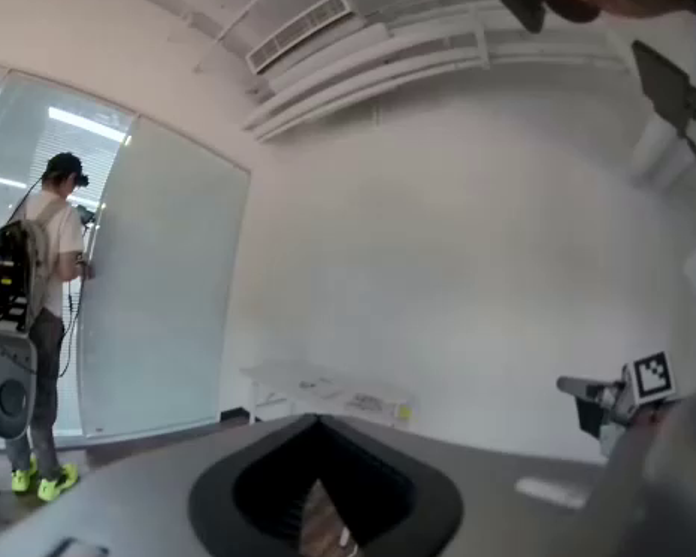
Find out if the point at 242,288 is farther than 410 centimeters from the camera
no
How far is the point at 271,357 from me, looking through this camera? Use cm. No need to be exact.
165 centimeters
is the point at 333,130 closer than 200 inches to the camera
yes
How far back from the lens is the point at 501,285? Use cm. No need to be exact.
97 centimeters
